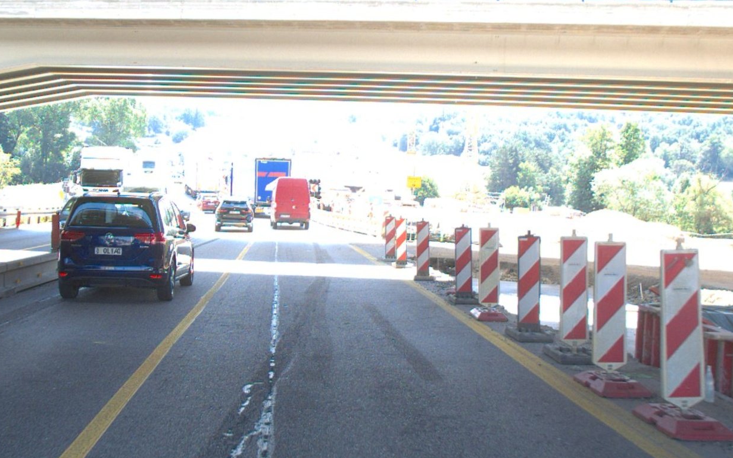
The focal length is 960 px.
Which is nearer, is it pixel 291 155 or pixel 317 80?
pixel 317 80

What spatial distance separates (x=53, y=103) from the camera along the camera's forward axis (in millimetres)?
42220

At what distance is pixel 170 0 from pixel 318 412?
24552 mm

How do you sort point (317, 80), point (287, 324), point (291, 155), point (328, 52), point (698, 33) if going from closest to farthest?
1. point (287, 324)
2. point (698, 33)
3. point (328, 52)
4. point (317, 80)
5. point (291, 155)

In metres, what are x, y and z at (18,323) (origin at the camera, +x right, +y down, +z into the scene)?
(-4.37, 1.13, 11.89)

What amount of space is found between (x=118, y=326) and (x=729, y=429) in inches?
297

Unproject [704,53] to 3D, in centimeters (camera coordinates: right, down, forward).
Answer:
(994, -493, 2890)

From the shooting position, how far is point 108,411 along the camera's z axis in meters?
7.05

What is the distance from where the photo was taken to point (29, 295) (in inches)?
604

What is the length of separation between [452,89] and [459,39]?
19.5ft

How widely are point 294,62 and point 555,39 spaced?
815 centimetres

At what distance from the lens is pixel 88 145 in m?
52.4

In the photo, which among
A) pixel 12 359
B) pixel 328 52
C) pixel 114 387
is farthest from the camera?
pixel 328 52

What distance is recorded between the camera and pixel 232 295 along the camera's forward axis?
16327mm

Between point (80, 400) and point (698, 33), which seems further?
point (698, 33)

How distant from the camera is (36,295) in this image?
15391 millimetres

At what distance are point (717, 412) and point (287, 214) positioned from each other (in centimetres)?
4224

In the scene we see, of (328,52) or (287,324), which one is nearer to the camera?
(287,324)

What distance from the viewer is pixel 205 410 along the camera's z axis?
729 centimetres

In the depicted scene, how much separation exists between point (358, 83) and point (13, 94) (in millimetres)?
14565

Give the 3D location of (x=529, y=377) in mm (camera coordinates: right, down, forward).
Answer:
(1515, 1316, 9089)

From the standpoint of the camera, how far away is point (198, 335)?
1129 cm

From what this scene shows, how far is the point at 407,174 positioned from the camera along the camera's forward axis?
40338 mm
